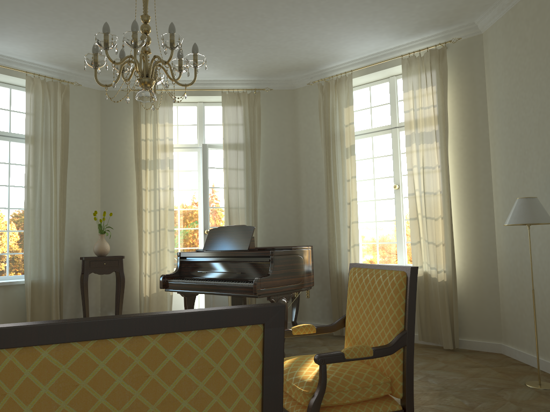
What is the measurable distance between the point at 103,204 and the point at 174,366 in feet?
20.1

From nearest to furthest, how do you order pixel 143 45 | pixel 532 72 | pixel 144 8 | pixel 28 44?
pixel 143 45
pixel 144 8
pixel 532 72
pixel 28 44

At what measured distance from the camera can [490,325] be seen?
5125mm

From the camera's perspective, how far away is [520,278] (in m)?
4.68

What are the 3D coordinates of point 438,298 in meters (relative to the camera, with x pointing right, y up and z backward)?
(1.83, -1.03, -5.35)

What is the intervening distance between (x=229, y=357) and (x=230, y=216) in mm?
5527

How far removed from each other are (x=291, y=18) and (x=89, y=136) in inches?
133

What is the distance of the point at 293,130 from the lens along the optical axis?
7001mm

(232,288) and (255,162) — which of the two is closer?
(232,288)

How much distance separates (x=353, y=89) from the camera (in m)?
6.72

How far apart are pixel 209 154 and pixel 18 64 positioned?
266cm

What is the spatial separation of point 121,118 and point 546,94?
5303mm

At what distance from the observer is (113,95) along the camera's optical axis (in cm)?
685

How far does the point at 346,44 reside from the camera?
575 centimetres

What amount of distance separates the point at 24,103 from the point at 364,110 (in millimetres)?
4583

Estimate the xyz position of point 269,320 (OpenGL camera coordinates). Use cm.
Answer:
(-1, -26, -110)

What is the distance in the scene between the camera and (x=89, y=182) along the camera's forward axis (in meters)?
6.62

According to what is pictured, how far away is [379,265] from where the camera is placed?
2.74m

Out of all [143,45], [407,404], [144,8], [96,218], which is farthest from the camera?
[96,218]

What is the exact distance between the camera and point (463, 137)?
5.39 meters

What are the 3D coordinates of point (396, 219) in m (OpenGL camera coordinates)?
(1.58, -0.17, -6.20)

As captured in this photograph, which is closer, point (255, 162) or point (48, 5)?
point (48, 5)
